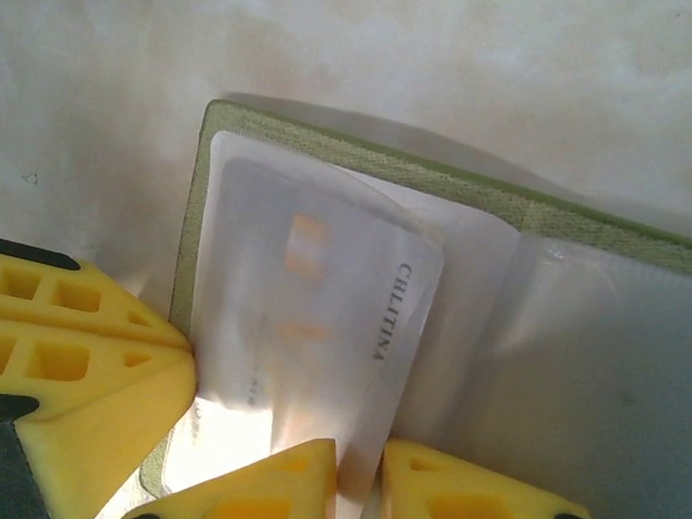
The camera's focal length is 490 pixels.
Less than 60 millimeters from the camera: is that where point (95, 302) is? No
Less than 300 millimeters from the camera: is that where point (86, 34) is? Yes
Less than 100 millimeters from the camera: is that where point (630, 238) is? Yes
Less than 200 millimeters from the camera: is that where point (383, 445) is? Yes
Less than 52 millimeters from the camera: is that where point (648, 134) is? No
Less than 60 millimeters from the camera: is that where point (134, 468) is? No
